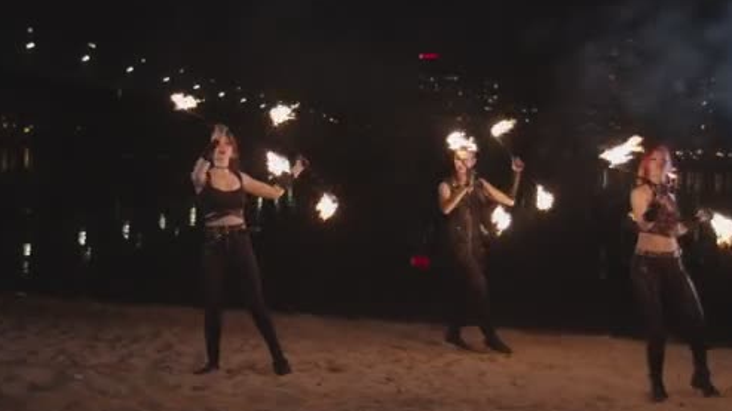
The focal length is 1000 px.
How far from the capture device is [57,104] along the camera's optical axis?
28078 mm

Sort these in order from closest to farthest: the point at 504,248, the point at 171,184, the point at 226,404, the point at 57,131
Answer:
the point at 226,404
the point at 504,248
the point at 57,131
the point at 171,184

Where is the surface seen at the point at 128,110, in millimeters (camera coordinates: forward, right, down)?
(34401, -8144, -3258)

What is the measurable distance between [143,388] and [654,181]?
4.01 metres

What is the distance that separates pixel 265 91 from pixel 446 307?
3430 cm

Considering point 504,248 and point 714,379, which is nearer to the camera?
point 714,379

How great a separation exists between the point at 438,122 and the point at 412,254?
4682 cm

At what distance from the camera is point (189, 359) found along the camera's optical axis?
8.37 m

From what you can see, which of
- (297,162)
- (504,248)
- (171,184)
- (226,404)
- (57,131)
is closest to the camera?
(226,404)

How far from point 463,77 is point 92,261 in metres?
46.6

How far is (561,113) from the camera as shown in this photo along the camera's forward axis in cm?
6971

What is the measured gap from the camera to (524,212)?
102 feet

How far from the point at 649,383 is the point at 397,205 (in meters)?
24.0

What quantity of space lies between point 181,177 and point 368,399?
28480 mm

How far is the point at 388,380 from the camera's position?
7.79 m

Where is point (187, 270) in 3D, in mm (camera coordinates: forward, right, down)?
(17022, -3021, 1108)

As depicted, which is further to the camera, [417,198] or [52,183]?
[417,198]

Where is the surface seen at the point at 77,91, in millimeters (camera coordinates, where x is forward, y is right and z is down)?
(29230, -8389, -3330)

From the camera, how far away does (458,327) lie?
9.54m

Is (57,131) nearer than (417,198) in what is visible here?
Yes

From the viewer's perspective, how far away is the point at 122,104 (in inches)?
1333

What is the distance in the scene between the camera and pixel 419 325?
35.9ft

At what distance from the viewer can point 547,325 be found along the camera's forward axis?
12.4 m
